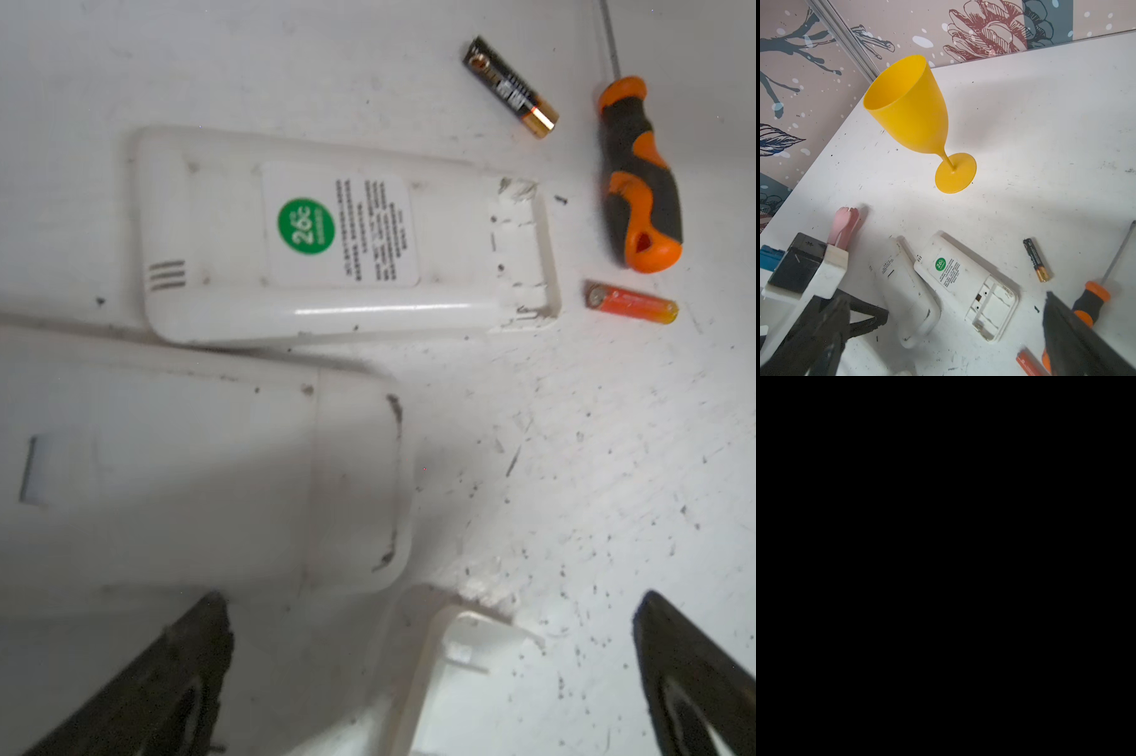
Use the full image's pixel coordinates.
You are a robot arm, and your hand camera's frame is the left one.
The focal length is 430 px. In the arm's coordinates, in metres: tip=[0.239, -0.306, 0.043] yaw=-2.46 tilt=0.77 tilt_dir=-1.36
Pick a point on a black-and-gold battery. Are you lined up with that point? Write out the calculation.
Black-and-gold battery: pixel (510, 87)
Spot straight below the gripper: (394, 591)
Offset right in the picture ≈ 0.045 m
Offset up in the picture ≈ 0.164 m
Picture right, in the arm's axes = (cos(yaw), sin(yaw)) = (cos(-2.46), sin(-2.46)) = (-0.777, -0.630)
Picture up, in the arm's axes = (-sin(yaw), cos(yaw)) = (0.630, -0.777)
Move = offset right · picture right + offset up · picture up = 0.045 · (-0.777, -0.630) + 0.164 · (0.630, -0.777) = (0.068, -0.156) m
Target = tip + move = (0.239, -0.306) + (0.068, -0.156) = (0.307, -0.462) m
Distance to move = √(0.068² + (-0.156)²) = 0.170 m
Lined up (within 0.02 m)? 0.170 ≥ 0.02, so no
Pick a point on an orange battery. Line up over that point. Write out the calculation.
Orange battery: pixel (631, 306)
Spot straight below the gripper: (394, 591)
Offset right in the picture ≈ 0.100 m
Offset up in the picture ≈ 0.089 m
Picture right, in the arm's axes = (cos(yaw), sin(yaw)) = (cos(-2.46), sin(-2.46)) = (-0.777, -0.630)
Picture up, in the arm's axes = (-sin(yaw), cos(yaw)) = (0.630, -0.777)
Move = offset right · picture right + offset up · picture up = 0.100 · (-0.777, -0.630) + 0.089 · (0.630, -0.777) = (-0.022, -0.132) m
Target = tip + move = (0.239, -0.306) + (-0.022, -0.132) = (0.217, -0.438) m
Distance to move = √((-0.022)² + (-0.132)²) = 0.134 m
Lined up before the move (within 0.02 m)? 0.134 ≥ 0.02, so no
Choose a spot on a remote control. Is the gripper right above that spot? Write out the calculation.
Remote control: pixel (345, 234)
Spot straight below the gripper: (394, 591)
Offset right in the picture ≈ -0.018 m
Offset up in the picture ≈ 0.089 m
Picture right, in the arm's axes = (cos(yaw), sin(yaw)) = (cos(-2.46), sin(-2.46)) = (-0.777, -0.630)
Picture up, in the arm's axes = (-sin(yaw), cos(yaw)) = (0.630, -0.777)
Move = offset right · picture right + offset up · picture up = -0.018 · (-0.777, -0.630) + 0.089 · (0.630, -0.777) = (0.070, -0.058) m
Target = tip + move = (0.239, -0.306) + (0.070, -0.058) = (0.309, -0.364) m
Distance to move = √(0.070² + (-0.058)²) = 0.091 m
Lined up (within 0.02 m)? 0.091 ≥ 0.02, so no
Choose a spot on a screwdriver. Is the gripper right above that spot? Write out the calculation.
Screwdriver: pixel (639, 177)
Spot straight below the gripper: (394, 591)
Offset right in the picture ≈ 0.098 m
Offset up in the picture ≈ 0.135 m
Picture right, in the arm's axes = (cos(yaw), sin(yaw)) = (cos(-2.46), sin(-2.46)) = (-0.777, -0.630)
Picture up, in the arm's axes = (-sin(yaw), cos(yaw)) = (0.630, -0.777)
Move = offset right · picture right + offset up · picture up = 0.098 · (-0.777, -0.630) + 0.135 · (0.630, -0.777) = (0.009, -0.167) m
Target = tip + move = (0.239, -0.306) + (0.009, -0.167) = (0.248, -0.473) m
Distance to move = √(0.009² + (-0.167)²) = 0.167 m
Lined up (within 0.02 m)? 0.167 ≥ 0.02, so no
